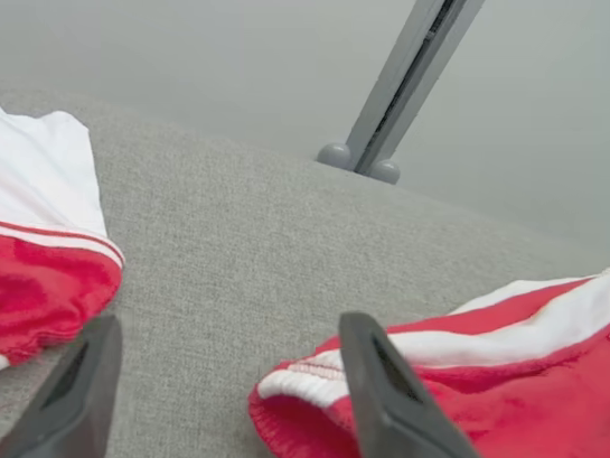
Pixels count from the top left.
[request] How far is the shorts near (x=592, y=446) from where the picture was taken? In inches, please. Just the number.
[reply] 7.9
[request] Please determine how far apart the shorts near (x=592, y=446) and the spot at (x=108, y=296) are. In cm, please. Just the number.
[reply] 17.6
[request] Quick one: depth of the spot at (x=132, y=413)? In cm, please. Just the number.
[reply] 16.6
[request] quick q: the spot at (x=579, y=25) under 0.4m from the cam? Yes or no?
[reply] No
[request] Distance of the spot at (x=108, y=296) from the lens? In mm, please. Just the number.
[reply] 181
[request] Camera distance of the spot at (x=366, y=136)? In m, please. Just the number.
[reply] 0.730
